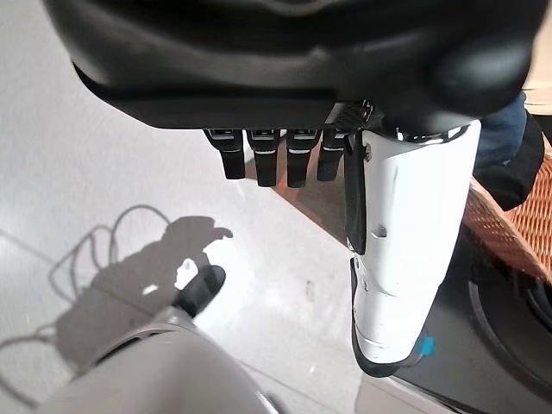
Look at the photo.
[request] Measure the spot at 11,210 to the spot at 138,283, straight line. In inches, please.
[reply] 9.6
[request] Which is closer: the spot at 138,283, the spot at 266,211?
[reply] spot at 138,283
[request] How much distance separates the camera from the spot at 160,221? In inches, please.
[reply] 21.8
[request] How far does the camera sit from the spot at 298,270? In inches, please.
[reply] 24.7
